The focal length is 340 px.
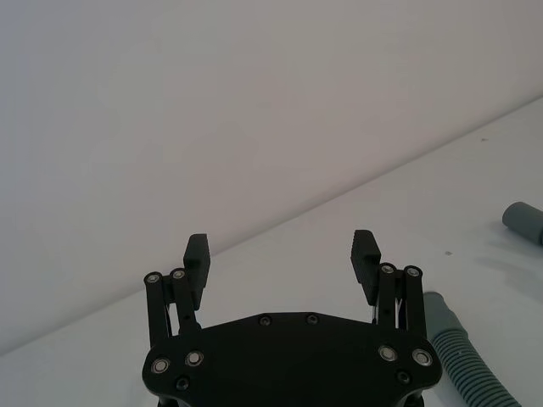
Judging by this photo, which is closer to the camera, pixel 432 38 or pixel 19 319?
pixel 19 319

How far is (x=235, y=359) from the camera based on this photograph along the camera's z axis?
0.302 feet

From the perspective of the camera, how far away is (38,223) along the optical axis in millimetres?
317

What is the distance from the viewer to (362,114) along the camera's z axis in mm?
462

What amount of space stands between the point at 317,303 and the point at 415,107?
35.0cm

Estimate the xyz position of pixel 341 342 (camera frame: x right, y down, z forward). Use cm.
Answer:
(2.0, 4.2, 9.6)

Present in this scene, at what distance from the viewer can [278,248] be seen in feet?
1.347

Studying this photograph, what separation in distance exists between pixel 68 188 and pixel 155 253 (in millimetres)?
115

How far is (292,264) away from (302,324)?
10.98 inches

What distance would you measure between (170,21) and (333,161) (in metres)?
0.264

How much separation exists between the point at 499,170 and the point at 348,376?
1.556 ft

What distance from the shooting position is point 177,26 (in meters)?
0.315

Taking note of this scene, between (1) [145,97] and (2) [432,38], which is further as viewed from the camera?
(2) [432,38]

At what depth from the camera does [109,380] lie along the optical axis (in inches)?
11.38

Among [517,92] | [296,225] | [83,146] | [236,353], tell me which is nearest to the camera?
[236,353]

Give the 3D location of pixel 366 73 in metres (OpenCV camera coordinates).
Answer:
(0.125, -0.166, 0.441)

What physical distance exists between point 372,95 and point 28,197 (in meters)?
0.419

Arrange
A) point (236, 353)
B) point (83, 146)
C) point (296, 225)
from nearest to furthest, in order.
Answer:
point (236, 353)
point (83, 146)
point (296, 225)

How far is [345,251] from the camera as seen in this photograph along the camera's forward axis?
0.375 metres

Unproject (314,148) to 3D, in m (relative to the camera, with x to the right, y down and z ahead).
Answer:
(0.055, -0.066, 0.443)

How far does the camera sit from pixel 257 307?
13.14 inches

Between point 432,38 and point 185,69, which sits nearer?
point 185,69

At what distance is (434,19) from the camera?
0.443 meters
